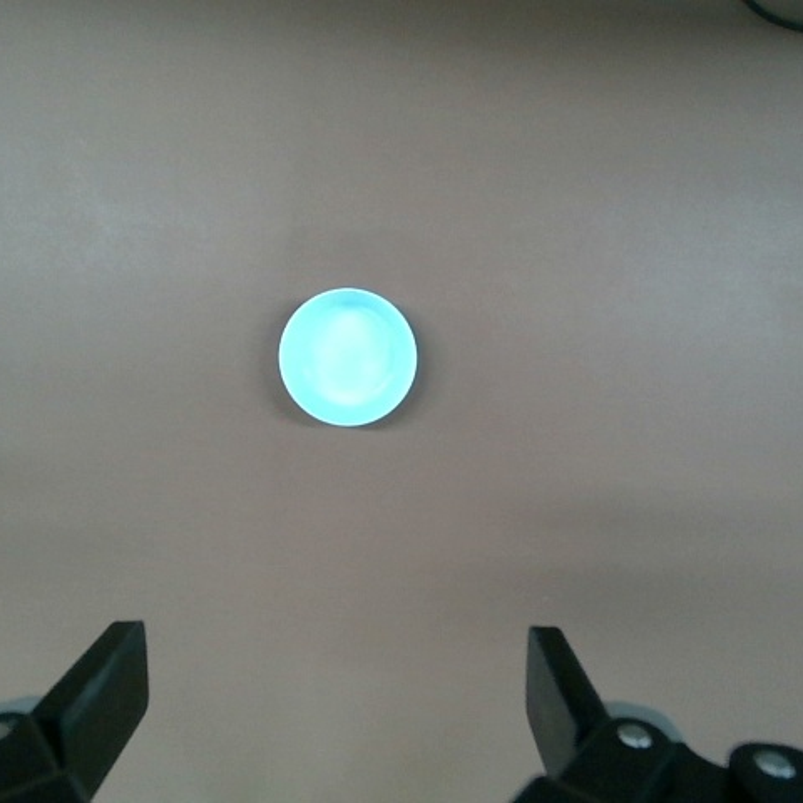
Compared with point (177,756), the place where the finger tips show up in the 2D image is higher.
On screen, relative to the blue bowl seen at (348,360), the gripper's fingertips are lower.
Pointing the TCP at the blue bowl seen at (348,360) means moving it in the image up.
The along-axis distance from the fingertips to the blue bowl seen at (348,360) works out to 43.8 cm.
